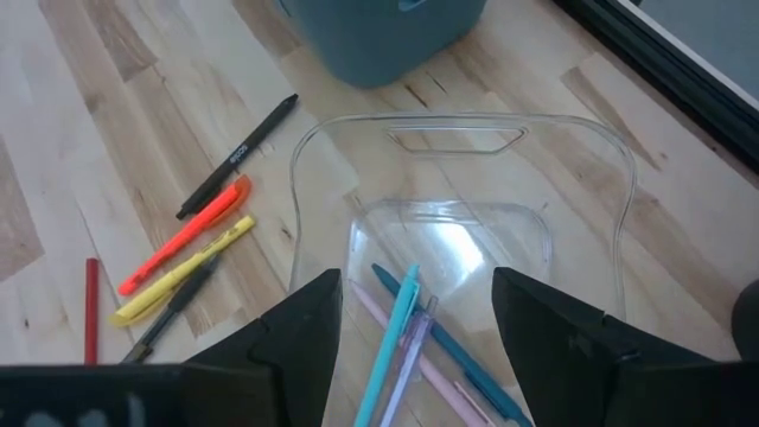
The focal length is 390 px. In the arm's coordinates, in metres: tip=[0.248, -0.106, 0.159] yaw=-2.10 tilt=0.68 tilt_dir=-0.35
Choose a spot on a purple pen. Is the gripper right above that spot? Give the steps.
Purple pen: at (422, 322)
Where the gripper would land: (429, 313)
Gap right in the image ≈ -0.005 m
Gap up in the image ≈ -0.006 m
Image right, in the arm's axes = (cos(yaw), sin(yaw)) = (cos(-2.10), sin(-2.10)) = (-0.505, -0.863)
Image up, in the arm's axes = (-sin(yaw), cos(yaw)) = (0.863, -0.505)
Move = gap right * image right + gap up * image up = -0.005 * (-0.505, -0.863) + (-0.006) * (0.863, -0.505) = (-0.003, 0.007) m
Goal = tip + move = (0.248, -0.106) + (-0.003, 0.007) = (0.245, -0.099) m
Distance to move = sqrt((-0.003)^2 + 0.007^2) = 0.008 m
Lined up (within 0.02 m)? 0.008 < 0.02, so yes
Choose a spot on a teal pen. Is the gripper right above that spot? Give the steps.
Teal pen: at (404, 304)
Where the gripper would land: (429, 313)
Gap right in the image ≈ -0.016 m
Gap up in the image ≈ 0.006 m
Image right, in the arm's axes = (cos(yaw), sin(yaw)) = (cos(-2.10), sin(-2.10)) = (-0.505, -0.863)
Image up, in the arm's axes = (-sin(yaw), cos(yaw)) = (0.863, -0.505)
Move = gap right * image right + gap up * image up = -0.016 * (-0.505, -0.863) + 0.006 * (0.863, -0.505) = (0.013, 0.011) m
Goal = tip + move = (0.248, -0.106) + (0.013, 0.011) = (0.261, -0.095) m
Distance to move = sqrt(0.013^2 + 0.011^2) = 0.017 m
Lined up (within 0.02 m)? 0.017 < 0.02, so yes
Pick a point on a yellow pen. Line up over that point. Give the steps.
Yellow pen: at (135, 310)
Where the gripper would land: (429, 313)
Gap right in the image ≈ -0.227 m
Gap up in the image ≈ 0.003 m
Image right, in the arm's axes = (cos(yaw), sin(yaw)) = (cos(-2.10), sin(-2.10)) = (-0.505, -0.863)
Image up, in the arm's axes = (-sin(yaw), cos(yaw)) = (0.863, -0.505)
Move = gap right * image right + gap up * image up = -0.227 * (-0.505, -0.863) + 0.003 * (0.863, -0.505) = (0.117, 0.194) m
Goal = tip + move = (0.248, -0.106) + (0.117, 0.194) = (0.365, 0.088) m
Distance to move = sqrt(0.117^2 + 0.194^2) = 0.227 m
Lined up before moving (within 0.02 m)? 0.227 >= 0.02, so no
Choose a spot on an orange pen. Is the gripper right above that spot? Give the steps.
Orange pen: at (233, 196)
Where the gripper would land: (429, 313)
Gap right in the image ≈ -0.157 m
Gap up in the image ≈ 0.095 m
Image right, in the arm's axes = (cos(yaw), sin(yaw)) = (cos(-2.10), sin(-2.10)) = (-0.505, -0.863)
Image up, in the arm's axes = (-sin(yaw), cos(yaw)) = (0.863, -0.505)
Move = gap right * image right + gap up * image up = -0.157 * (-0.505, -0.863) + 0.095 * (0.863, -0.505) = (0.161, 0.088) m
Goal = tip + move = (0.248, -0.106) + (0.161, 0.088) = (0.409, -0.018) m
Distance to move = sqrt(0.161^2 + 0.088^2) = 0.183 m
Lined up (within 0.02 m)? 0.183 >= 0.02, so no
